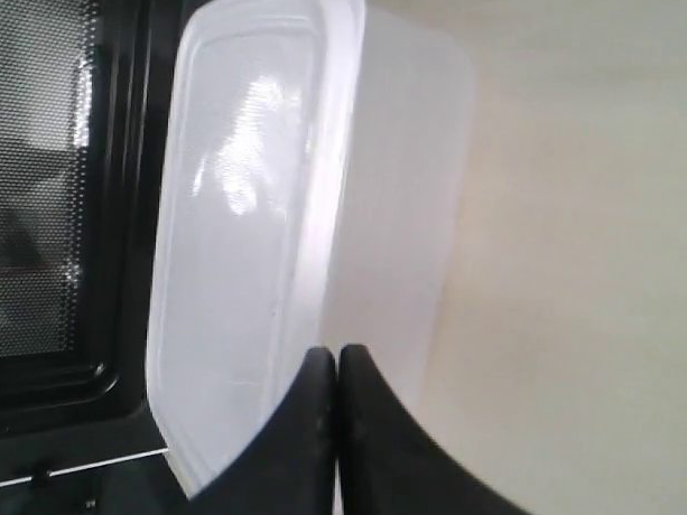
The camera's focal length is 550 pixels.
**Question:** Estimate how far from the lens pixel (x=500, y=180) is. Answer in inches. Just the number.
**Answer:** 7.2

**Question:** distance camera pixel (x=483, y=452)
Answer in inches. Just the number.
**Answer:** 7.3

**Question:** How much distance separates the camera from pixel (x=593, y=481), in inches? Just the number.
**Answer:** 6.1

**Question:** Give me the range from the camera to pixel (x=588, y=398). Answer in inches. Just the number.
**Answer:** 6.1

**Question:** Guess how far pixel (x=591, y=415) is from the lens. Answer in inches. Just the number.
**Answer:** 6.1

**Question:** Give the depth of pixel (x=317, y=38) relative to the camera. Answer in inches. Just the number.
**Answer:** 6.2

